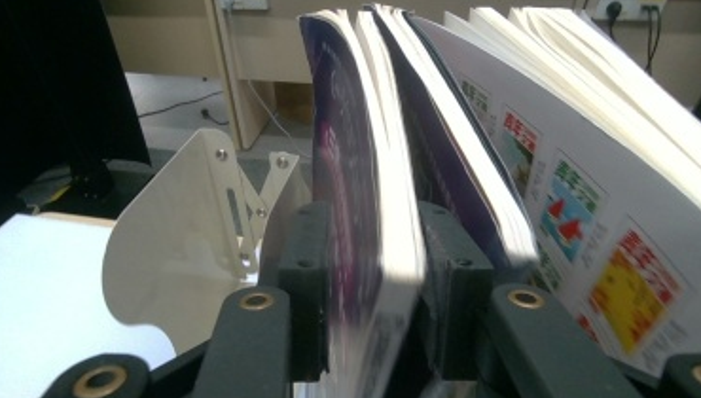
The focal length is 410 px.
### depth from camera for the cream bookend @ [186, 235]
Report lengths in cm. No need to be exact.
Approx. 29 cm

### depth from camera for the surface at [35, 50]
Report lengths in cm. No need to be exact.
Approx. 115 cm

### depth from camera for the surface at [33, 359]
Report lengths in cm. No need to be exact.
Approx. 34 cm

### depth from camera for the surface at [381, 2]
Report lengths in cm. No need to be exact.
Approx. 135 cm

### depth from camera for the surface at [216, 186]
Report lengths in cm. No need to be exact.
Approx. 33 cm

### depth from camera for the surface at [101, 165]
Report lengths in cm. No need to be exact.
Approx. 145 cm

